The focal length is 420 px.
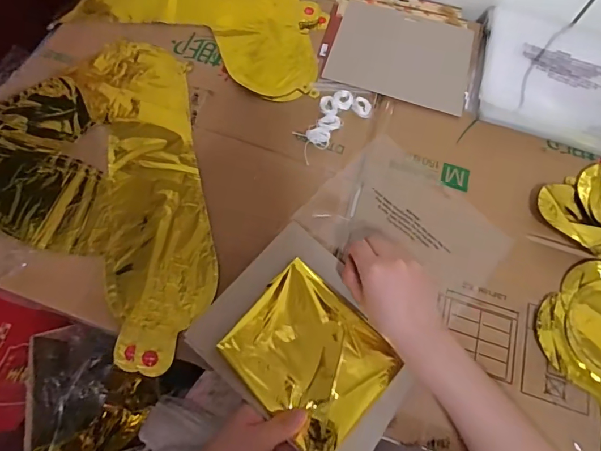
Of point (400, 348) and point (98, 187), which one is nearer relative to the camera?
point (400, 348)

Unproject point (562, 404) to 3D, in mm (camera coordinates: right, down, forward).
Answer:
(257, 172, 440)

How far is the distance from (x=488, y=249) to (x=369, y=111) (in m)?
0.220

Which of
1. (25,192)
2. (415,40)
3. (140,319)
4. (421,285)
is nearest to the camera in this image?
(421,285)

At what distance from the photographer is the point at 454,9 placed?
0.609 meters

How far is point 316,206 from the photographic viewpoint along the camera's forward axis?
1.608 ft

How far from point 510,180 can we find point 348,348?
0.287 meters

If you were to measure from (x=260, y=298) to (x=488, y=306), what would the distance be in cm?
24.5

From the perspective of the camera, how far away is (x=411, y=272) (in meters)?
0.388

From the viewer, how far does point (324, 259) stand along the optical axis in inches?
18.30

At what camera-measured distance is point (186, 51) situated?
0.559 metres

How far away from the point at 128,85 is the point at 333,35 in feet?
0.977

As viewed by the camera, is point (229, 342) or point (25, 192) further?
point (25, 192)

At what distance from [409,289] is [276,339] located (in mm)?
136

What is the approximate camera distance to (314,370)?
419 mm

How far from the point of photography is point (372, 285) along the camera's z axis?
1.275 feet

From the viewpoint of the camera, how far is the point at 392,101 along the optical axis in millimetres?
549

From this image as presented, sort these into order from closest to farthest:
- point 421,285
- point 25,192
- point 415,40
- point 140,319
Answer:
point 421,285 < point 140,319 < point 25,192 < point 415,40

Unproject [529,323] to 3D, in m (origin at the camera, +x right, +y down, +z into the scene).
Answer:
(0.241, 0.100, 0.460)

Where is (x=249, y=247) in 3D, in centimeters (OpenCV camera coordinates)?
(-5.7, 2.3, 47.2)

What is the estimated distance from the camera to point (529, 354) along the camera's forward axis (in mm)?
451

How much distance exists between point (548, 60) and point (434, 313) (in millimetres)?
414

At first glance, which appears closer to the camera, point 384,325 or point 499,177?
point 384,325
